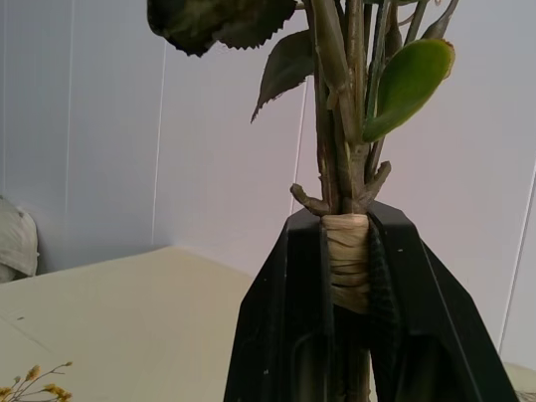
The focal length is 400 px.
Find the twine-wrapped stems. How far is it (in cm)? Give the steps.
Position in the image: (345, 263)
Edges: (345, 214), (345, 307)
Size in pixels = 307 - 214 = 93 px
Actual size: about 1.9 cm
Distance = focal length * actual size / size in pixels = 400 * 1.9 / 93 = 8.2 cm
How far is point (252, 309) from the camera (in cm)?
6.5
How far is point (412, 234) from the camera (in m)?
0.077
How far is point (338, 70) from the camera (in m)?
0.075
